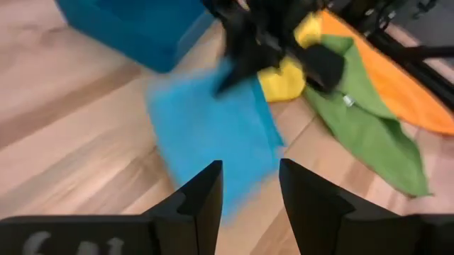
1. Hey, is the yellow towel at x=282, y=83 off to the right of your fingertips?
Yes.
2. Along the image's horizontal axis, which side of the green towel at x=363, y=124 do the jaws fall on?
left
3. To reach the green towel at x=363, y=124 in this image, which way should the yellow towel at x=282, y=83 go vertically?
down
